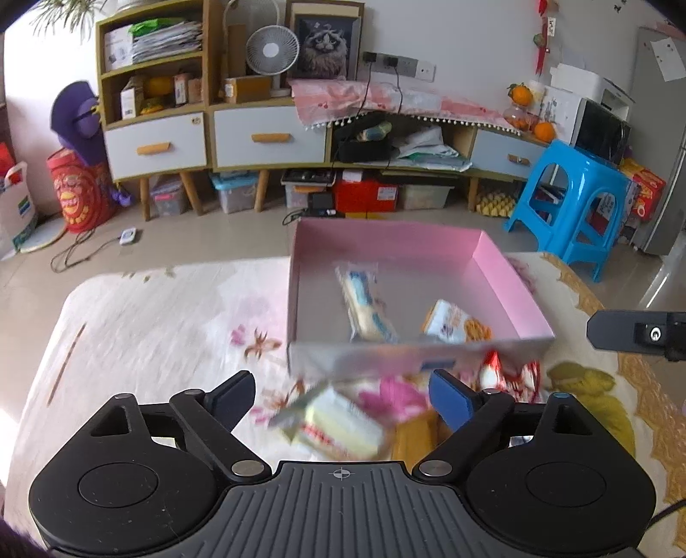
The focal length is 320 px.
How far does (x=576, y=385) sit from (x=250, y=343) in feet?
1.128

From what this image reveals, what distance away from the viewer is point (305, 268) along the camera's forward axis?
36.8cm

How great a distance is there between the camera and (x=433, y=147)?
1052 millimetres

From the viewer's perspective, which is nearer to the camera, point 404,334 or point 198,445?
point 198,445

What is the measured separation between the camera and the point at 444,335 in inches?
11.43

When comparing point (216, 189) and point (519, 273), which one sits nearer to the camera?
point (519, 273)

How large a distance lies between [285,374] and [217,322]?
0.307 feet

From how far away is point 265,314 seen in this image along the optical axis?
320 mm

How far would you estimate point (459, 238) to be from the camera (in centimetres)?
40.5

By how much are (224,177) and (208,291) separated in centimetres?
85.5

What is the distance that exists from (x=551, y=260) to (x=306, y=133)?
2.647 ft

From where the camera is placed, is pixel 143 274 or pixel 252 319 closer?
pixel 252 319

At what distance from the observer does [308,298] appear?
13.08 inches

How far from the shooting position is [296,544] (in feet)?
0.122

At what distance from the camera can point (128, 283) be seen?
0.331 meters

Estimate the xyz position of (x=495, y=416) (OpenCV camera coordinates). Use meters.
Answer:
(0.045, 0.035, 0.083)

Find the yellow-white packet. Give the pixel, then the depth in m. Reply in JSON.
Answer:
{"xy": [343, 423], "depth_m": 0.224}

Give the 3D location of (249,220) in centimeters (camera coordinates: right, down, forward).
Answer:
(-33.1, -27.2, 107.4)
